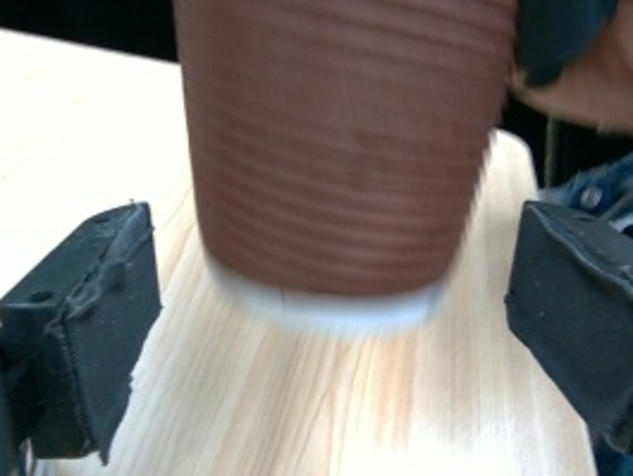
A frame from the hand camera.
Pixel x=58, y=271 closer than 6 cm to the lens? True or false? Answer: False
The cup near x=342, y=130 closer than 6 cm to the lens? True or false? Answer: False
Pixel x=629, y=199 closer than 10 cm to the lens? True or false? Answer: False
Pixel x=189, y=343 closer than 50 cm to the lens? True or false? Answer: True
Pixel x=390, y=455 closer than 44 cm to the lens? True or false? Answer: True
Pixel x=340, y=355 closer than 20 cm to the lens? True or false? Answer: False
So how far away from us is pixel x=395, y=443 in this picture (cm)? Answer: 22.4 cm
